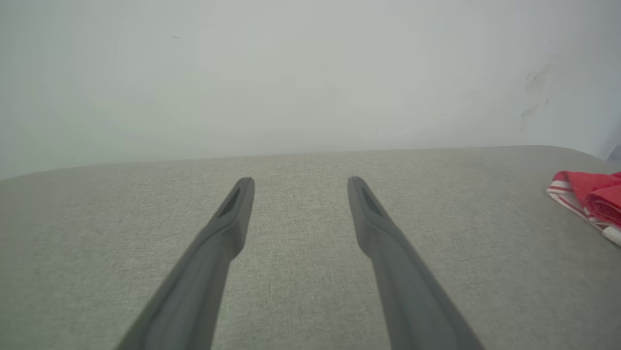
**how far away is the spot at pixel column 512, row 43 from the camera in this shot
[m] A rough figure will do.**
approximately 0.53 meters

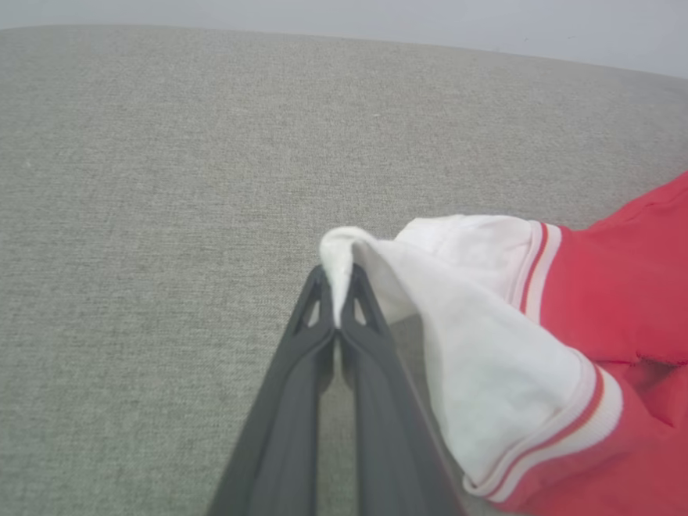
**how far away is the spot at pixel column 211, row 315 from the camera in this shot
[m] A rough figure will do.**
approximately 0.17 meters

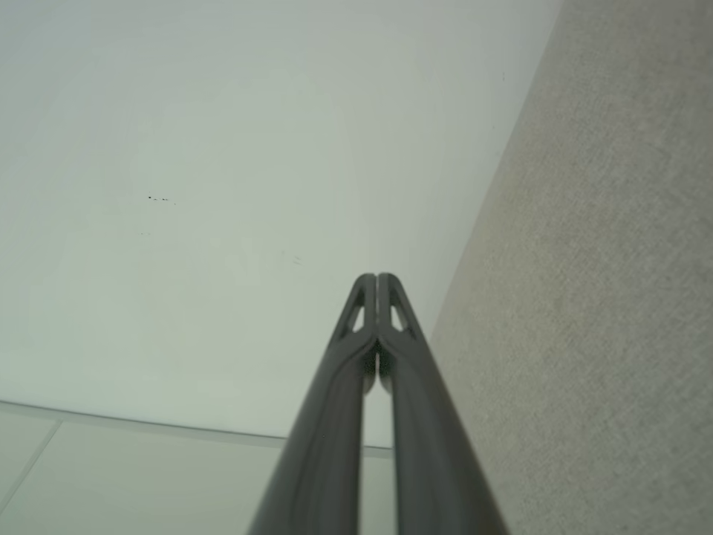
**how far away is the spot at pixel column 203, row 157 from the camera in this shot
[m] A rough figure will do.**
approximately 0.60 meters

